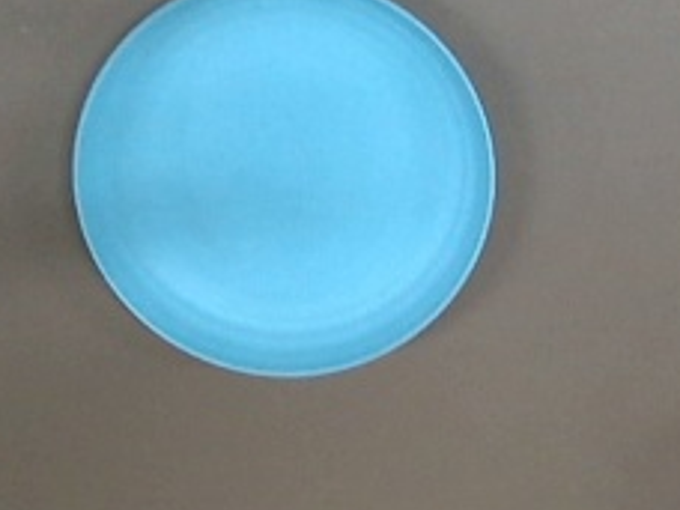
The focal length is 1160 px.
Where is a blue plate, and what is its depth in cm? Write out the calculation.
Location: (287, 156)
Opposite edges: (76, 174), (493, 174)
Span in pixels = 493 - 76 = 417 px
Physical span ≈ 20.3 cm
Depth = focal length * physical span / span in pixels = 1160 * 20.3 / 417 = 56.5 cm
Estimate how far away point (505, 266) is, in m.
0.582
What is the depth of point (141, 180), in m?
0.568
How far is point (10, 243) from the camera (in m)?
0.583
